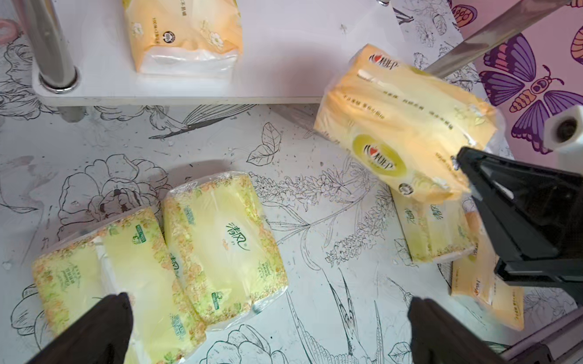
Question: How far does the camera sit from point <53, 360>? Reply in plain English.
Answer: Roughly 6.7 cm.

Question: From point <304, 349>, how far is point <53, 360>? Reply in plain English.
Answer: Around 31.8 cm, point to point.

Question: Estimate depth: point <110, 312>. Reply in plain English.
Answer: 8.6 cm from the camera.

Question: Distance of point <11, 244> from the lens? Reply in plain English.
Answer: Looks like 24.9 cm.

